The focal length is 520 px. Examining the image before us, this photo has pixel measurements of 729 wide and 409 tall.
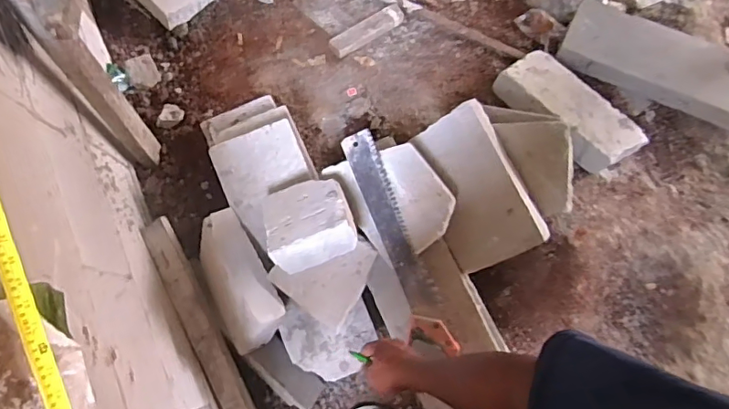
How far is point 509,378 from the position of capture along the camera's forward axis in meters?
0.43

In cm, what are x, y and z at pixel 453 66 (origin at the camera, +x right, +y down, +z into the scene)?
(25.7, -40.0, 149.6)

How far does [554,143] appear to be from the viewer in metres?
1.07

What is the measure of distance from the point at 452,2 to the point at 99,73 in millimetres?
1043

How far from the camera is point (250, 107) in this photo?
131.8cm

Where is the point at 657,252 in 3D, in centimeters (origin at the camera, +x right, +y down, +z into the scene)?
(74.7, 12.2, 132.2)

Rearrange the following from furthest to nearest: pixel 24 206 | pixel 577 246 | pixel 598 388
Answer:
pixel 577 246 > pixel 24 206 > pixel 598 388

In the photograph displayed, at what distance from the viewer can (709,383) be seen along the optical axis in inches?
52.05

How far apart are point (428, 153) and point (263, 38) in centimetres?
73.1

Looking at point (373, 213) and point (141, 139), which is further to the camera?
point (141, 139)

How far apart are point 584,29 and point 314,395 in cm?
123.8

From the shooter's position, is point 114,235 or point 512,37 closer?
point 114,235

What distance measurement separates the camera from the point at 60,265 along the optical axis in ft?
2.50

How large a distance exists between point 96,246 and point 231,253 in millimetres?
267

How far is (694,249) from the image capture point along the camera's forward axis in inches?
52.42

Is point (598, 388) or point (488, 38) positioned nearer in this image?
point (598, 388)

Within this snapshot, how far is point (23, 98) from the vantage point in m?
0.87

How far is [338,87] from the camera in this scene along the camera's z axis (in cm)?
144.3

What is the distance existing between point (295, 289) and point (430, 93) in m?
0.68

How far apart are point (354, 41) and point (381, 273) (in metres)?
0.73

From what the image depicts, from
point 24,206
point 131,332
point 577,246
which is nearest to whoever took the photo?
point 24,206

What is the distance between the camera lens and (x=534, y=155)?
1090mm

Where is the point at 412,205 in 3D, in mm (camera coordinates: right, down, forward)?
(98, 3, 1057)
